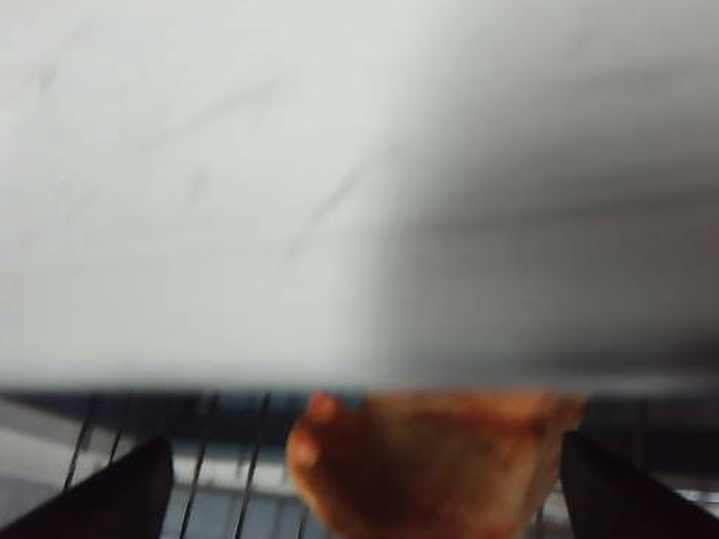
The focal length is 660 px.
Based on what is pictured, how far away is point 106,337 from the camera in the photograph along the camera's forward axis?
0.06 meters

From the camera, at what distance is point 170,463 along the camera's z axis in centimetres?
12.2

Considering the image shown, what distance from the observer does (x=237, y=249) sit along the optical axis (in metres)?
0.06

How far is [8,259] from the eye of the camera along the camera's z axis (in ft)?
0.26

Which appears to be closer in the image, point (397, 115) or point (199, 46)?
point (397, 115)

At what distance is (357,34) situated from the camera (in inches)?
2.43

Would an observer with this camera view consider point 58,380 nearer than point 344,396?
Yes

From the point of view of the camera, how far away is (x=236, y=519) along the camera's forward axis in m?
0.30

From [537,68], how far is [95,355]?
45 mm

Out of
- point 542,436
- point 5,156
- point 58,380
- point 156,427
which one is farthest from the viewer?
point 156,427

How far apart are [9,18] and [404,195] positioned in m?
0.10

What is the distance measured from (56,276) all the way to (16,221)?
1.5cm

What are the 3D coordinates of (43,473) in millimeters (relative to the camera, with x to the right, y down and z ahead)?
(-130, 84, 272)

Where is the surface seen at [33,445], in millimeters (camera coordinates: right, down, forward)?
(-126, 68, 256)

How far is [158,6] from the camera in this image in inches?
3.41

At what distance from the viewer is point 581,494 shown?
0.11 m

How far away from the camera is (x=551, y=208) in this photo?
43 millimetres

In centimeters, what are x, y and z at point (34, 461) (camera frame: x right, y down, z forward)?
(-12.9, 7.7, 26.4)

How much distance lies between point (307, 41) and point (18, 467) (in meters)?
0.26

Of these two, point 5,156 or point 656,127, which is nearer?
point 656,127

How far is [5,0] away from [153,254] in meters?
0.09

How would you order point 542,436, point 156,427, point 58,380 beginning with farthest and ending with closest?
point 156,427
point 542,436
point 58,380
